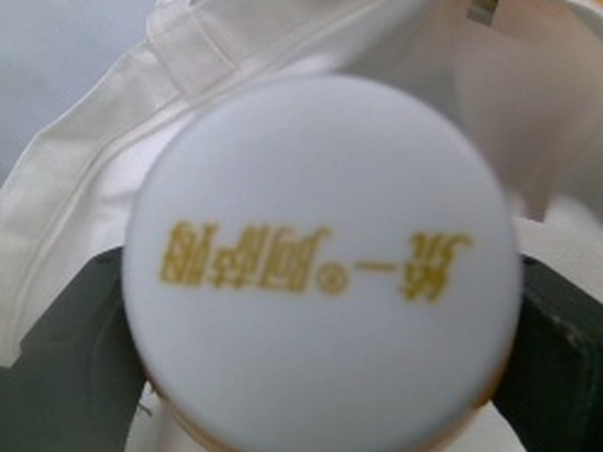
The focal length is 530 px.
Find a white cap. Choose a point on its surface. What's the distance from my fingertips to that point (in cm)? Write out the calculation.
Where the fingertips would meet: at (302, 276), depth: about 11.2 cm
White cap: at (323, 260), depth: about 7.4 cm
Forward = object depth - fingertip depth = 7.4 - 11.2 = -3.8 cm
Right of the fingertips: about 0.0 cm
Down from the fingertips: about -0.5 cm
Straight-line distance = sqrt(forward^2 + right^2 + down^2) = sqrt((-3.8)^2 + 0.0^2 + (-0.5)^2) = 3.8 cm
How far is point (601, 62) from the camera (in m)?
0.178
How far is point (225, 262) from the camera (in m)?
0.075
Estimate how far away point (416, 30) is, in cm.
19.6
